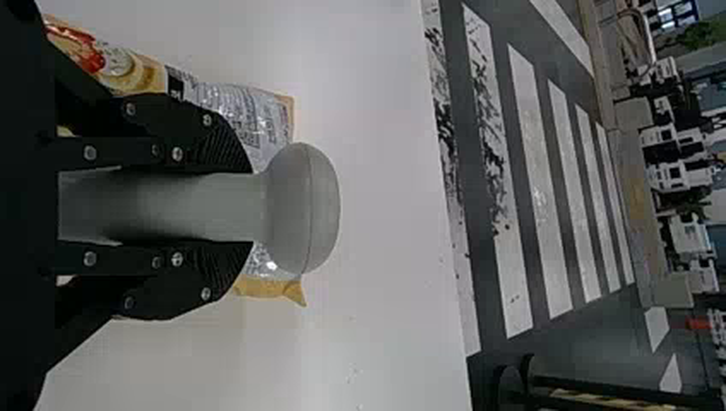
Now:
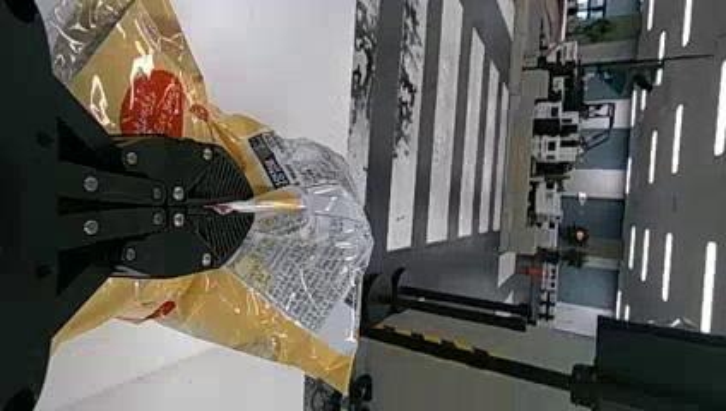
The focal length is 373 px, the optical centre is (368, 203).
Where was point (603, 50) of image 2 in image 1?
[709, 54]
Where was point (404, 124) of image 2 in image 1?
[499, 197]
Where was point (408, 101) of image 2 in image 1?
[497, 174]
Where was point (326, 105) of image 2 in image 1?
[429, 276]
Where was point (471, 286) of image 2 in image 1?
[618, 358]
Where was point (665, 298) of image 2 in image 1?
out of view
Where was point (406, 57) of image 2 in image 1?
[486, 132]
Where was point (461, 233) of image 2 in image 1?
[589, 297]
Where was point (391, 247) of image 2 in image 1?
[511, 333]
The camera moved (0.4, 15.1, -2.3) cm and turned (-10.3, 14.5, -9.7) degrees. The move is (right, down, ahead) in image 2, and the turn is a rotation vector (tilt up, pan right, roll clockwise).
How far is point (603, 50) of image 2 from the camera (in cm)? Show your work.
Same point in image 1: (709, 54)
Lens distortion: small
Corrected for the turn = (709, 54) rotated by (10.3, -14.5, 9.7) degrees = (604, 53)
Parallax in y = 53 − 50 = 3 px, too small to triangulate
Depth ≈ 1144.8 cm
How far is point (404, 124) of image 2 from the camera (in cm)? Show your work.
Same point in image 1: (499, 197)
Lens distortion: small
Corrected for the turn = (499, 197) rotated by (10.3, -14.5, 9.7) degrees = (406, 145)
Parallax in y = 145 − 124 = 21 px
Pixels from centre = 145 − 203 = -58 px
Depth = (focal length × move down − pixels from centre × move ahead) / parallax = (373 × 15.1 − (-58) × (-2.3)) / 21 = (5632.3 − 133.4) / 21 = 5498.9 / 21 = 261.9 cm
